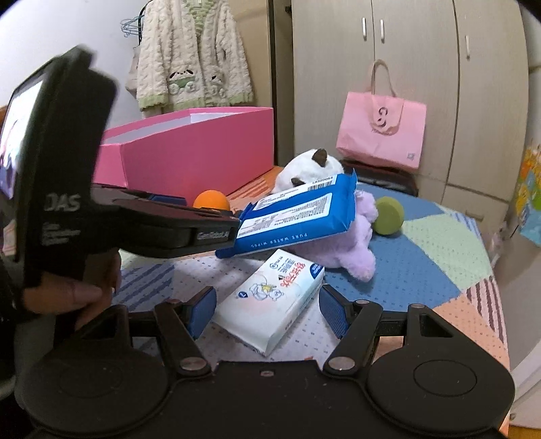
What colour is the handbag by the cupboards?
The handbag is pink.
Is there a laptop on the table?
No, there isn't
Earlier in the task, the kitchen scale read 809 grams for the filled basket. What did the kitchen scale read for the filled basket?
The scale read 809 grams.
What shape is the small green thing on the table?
Round, like a ball
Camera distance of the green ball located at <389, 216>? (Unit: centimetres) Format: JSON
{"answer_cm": 23.7}
